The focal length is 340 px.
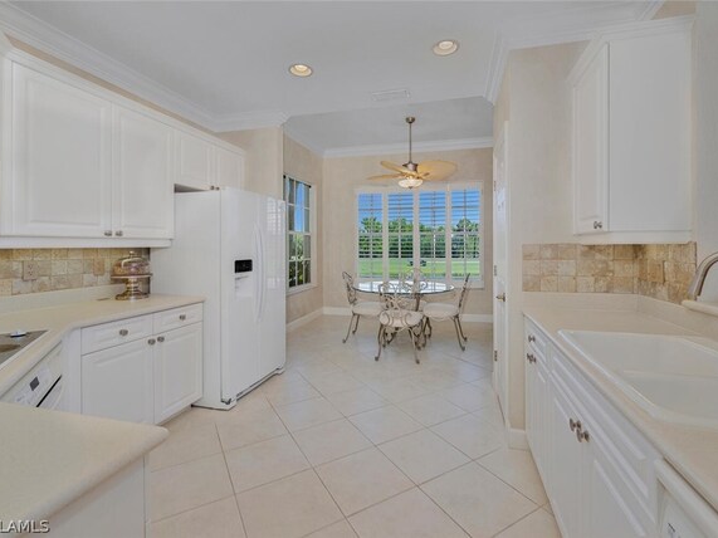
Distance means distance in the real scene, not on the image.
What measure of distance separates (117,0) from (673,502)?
318 centimetres

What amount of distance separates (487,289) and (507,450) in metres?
3.73

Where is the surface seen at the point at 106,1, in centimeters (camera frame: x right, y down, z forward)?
(-148, -156, 201)

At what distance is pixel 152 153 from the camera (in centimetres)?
264

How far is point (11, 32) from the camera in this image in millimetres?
2082

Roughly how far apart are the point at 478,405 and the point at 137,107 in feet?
11.4

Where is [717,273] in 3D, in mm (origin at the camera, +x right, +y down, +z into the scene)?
(1553, 20, 1461)

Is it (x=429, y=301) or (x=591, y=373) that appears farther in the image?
(x=429, y=301)

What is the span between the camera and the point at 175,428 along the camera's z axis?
248 cm

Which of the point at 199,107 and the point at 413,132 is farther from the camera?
the point at 413,132

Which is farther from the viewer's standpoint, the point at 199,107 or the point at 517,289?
the point at 199,107

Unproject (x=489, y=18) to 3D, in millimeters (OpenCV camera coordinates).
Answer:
(829, -1585, 2149)

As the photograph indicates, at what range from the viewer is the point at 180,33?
7.60 feet

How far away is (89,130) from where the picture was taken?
7.25 ft

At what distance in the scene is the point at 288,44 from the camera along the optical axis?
244 cm

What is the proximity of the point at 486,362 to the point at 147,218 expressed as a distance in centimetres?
354

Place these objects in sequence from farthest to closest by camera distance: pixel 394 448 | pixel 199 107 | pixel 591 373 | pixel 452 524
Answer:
pixel 199 107, pixel 394 448, pixel 452 524, pixel 591 373

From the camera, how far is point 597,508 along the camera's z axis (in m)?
1.04

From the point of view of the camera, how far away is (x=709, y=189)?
1.49 m

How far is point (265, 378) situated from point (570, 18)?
3.64m

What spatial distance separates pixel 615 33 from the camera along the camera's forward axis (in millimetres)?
1628

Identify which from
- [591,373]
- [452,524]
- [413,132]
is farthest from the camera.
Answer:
[413,132]

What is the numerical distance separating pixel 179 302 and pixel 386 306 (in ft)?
7.69
